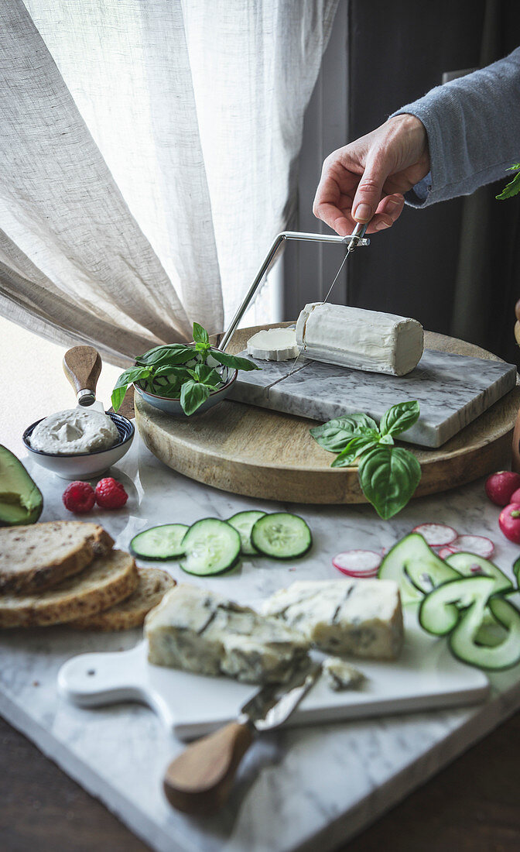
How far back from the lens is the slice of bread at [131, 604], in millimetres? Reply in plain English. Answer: The distance from the camera to the slice of bread at [131, 604] is 774 mm.
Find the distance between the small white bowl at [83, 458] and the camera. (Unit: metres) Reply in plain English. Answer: From the viewpoint of this photo, the small white bowl at [83, 458] is 0.924 m away.
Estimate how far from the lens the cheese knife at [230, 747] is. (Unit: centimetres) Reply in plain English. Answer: The distance between the lens and the cheese knife at [230, 747] is 64.4 cm.
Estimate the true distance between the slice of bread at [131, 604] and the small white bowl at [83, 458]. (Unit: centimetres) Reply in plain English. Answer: As the crow flies, the slice of bread at [131, 604] to the small white bowl at [83, 458] is 19.0 cm.
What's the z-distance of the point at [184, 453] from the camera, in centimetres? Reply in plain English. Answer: Measured from the camera, the point at [184, 453] is 95.3 cm away.
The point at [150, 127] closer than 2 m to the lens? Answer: yes
